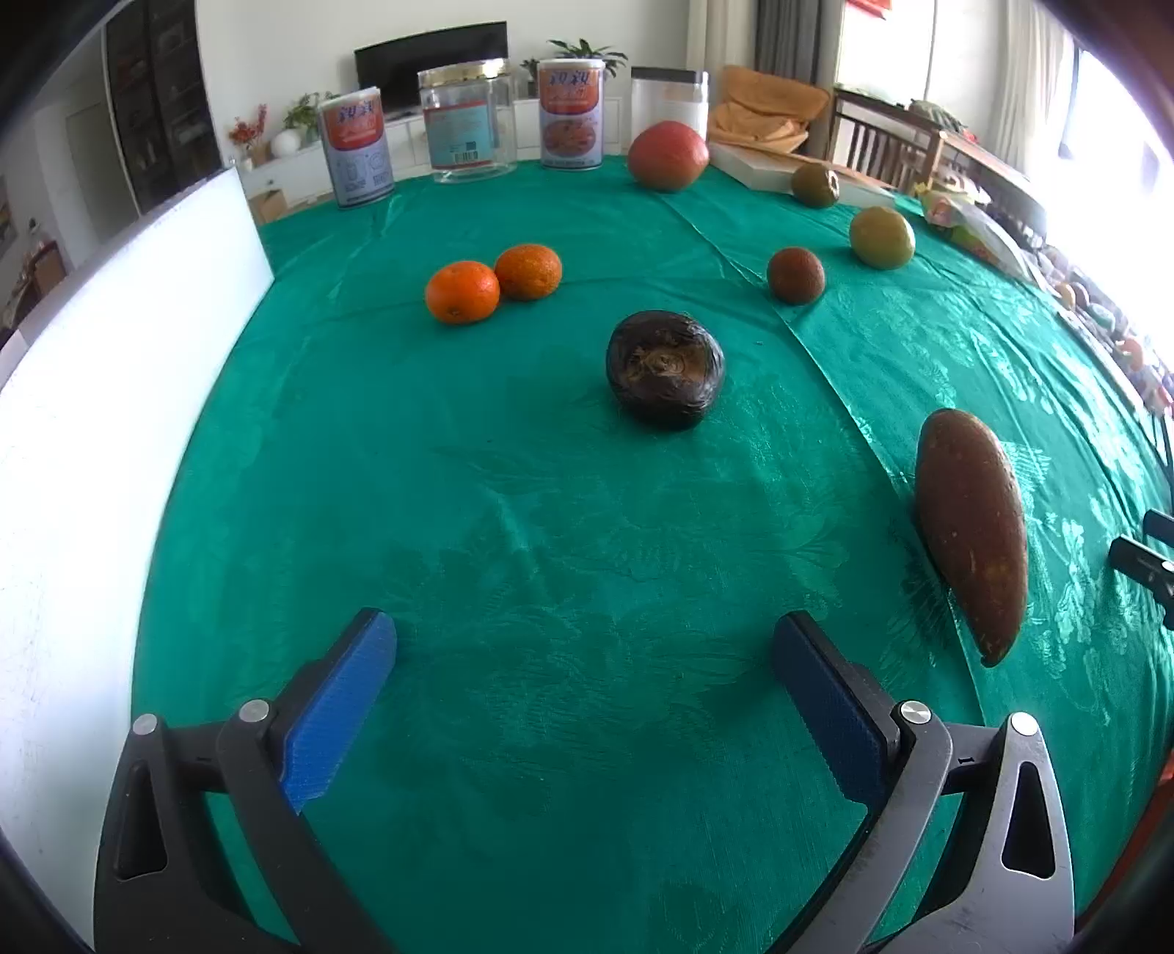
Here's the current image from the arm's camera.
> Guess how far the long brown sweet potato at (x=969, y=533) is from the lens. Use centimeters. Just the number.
10
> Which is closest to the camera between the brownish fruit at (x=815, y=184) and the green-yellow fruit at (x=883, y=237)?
green-yellow fruit
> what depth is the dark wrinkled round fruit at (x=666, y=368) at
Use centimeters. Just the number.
14
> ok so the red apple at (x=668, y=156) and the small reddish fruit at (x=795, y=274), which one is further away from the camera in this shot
red apple
